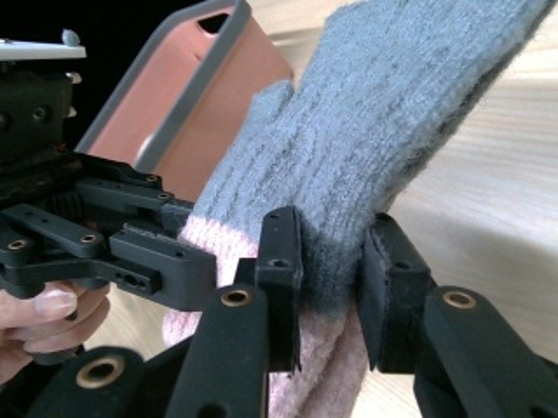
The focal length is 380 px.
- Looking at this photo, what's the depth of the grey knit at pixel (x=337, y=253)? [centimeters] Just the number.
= 9.0
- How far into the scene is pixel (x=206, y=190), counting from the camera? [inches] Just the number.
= 5.8
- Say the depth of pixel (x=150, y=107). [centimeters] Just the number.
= 47.2
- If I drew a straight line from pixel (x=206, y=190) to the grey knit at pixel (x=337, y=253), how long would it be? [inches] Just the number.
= 2.9
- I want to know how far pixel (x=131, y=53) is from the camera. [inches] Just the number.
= 36.4
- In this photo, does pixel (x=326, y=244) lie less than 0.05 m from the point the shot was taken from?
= nope
